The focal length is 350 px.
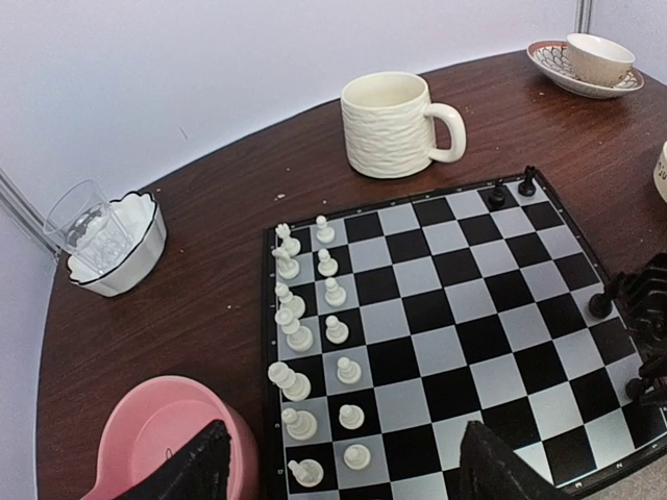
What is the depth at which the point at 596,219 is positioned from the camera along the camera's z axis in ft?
0.916

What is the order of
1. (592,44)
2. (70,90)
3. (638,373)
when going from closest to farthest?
(638,373) < (70,90) < (592,44)

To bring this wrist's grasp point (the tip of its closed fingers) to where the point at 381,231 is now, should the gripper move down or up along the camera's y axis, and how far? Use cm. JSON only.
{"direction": "up", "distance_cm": 7.7}

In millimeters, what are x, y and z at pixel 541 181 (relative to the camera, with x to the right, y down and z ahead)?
(194, -77, 300)

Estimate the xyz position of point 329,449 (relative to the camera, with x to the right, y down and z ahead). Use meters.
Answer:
(-0.008, 0.118, 0.198)

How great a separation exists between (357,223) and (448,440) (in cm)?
19.5

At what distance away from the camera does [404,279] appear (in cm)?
26.5

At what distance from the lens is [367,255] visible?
0.938 ft

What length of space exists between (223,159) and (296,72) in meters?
0.176

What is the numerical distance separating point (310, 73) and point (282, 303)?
1.306 ft

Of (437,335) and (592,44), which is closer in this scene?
(437,335)

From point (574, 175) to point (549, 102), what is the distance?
0.563ft

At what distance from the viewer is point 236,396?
0.249m

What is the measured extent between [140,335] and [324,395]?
20.5cm

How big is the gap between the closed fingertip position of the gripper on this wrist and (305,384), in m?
0.134

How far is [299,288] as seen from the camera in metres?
0.280

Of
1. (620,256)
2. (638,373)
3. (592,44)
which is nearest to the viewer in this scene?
(638,373)

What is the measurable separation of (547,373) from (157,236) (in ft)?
1.268

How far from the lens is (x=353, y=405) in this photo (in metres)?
0.209

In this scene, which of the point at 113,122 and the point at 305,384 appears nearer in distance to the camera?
the point at 305,384

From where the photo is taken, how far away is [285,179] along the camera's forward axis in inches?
15.83

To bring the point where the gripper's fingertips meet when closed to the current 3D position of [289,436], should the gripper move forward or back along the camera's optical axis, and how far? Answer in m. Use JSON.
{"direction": "forward", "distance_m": 0.114}

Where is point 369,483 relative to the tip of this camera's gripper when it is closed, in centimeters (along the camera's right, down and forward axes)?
(1.5, 8.1, 8.7)

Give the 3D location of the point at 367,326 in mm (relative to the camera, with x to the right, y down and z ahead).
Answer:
(17, 47, 247)

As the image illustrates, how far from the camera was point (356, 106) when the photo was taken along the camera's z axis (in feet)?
1.016

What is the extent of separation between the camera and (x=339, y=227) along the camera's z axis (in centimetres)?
31.2
